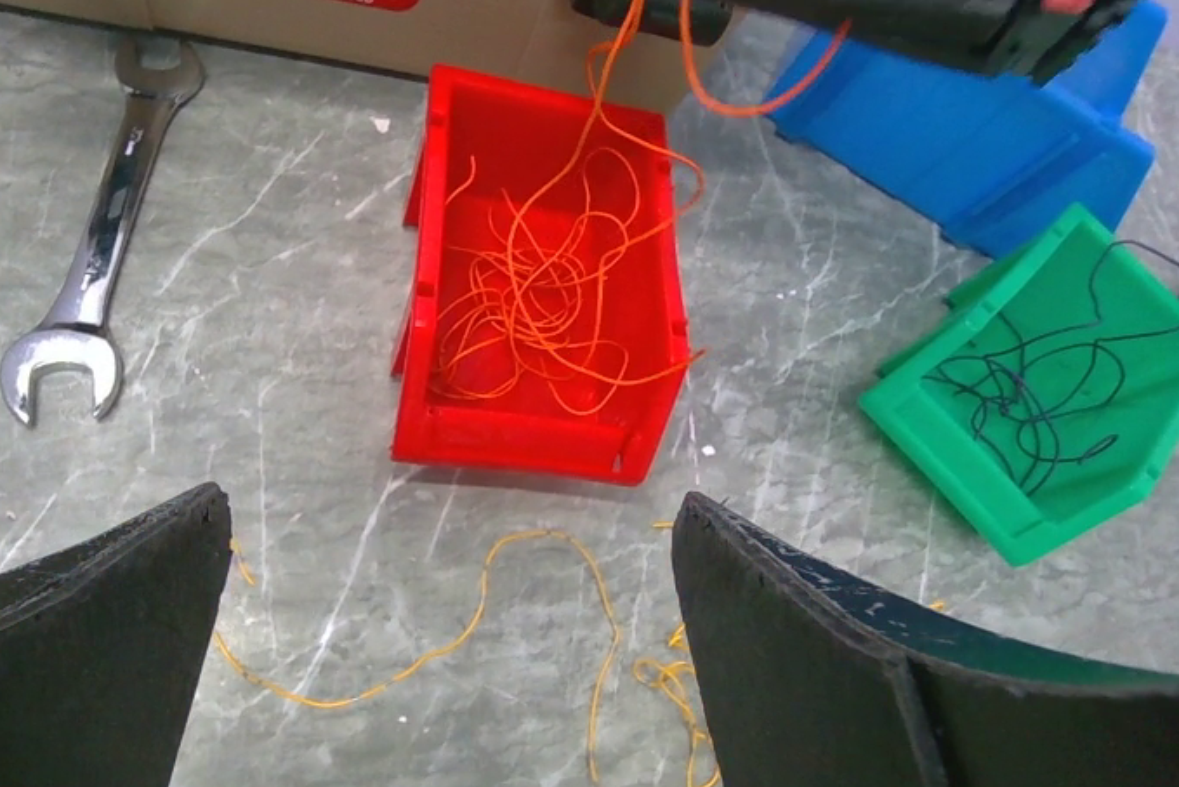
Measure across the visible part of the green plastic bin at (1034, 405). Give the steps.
Actual size ≈ 16.1 cm
Opposite edges: (955, 289), (1152, 485)
Size in pixels = √((1152 − 955)² + (485 − 289)²) = 278 px
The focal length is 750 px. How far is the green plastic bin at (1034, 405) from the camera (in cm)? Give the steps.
Distance = focal length × actual size / size in pixels = 750 × 16.1 / 278 = 43.4 cm
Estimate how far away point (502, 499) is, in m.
0.364
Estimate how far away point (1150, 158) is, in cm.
41.4
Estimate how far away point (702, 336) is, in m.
0.431
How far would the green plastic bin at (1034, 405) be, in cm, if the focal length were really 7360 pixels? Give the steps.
Distance = focal length × actual size / size in pixels = 7360 × 16.1 / 278 = 426.2 cm
